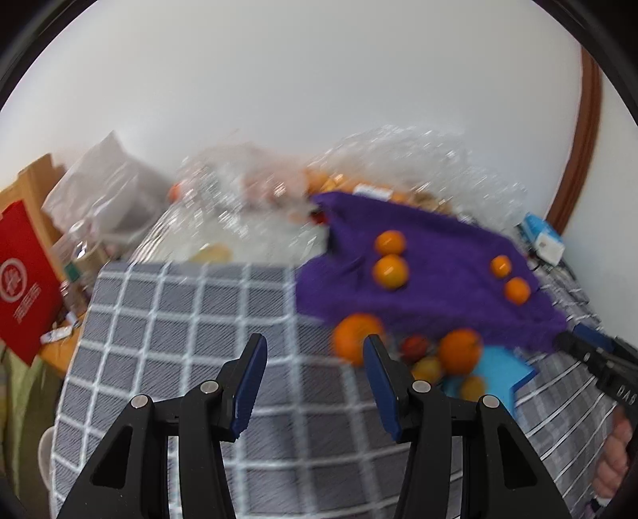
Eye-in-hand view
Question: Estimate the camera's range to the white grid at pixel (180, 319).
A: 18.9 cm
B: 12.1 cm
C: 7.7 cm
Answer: A: 18.9 cm

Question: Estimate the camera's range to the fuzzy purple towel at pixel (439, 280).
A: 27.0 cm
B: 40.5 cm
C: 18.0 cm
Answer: A: 27.0 cm

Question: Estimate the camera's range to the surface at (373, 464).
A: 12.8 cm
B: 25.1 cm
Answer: A: 12.8 cm

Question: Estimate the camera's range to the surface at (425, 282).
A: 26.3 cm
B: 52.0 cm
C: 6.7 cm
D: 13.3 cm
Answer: A: 26.3 cm

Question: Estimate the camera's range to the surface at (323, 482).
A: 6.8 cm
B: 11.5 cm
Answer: B: 11.5 cm

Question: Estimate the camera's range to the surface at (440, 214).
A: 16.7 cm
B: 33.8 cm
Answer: B: 33.8 cm

